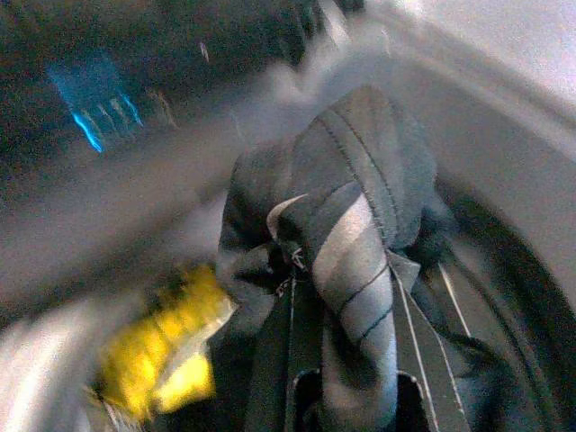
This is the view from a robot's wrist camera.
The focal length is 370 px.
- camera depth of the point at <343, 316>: 2.5 inches
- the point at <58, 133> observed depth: 7.4 inches
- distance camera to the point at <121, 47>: 7.5 inches
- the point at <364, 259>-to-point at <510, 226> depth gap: 6.6 inches
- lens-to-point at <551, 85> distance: 7.7 inches
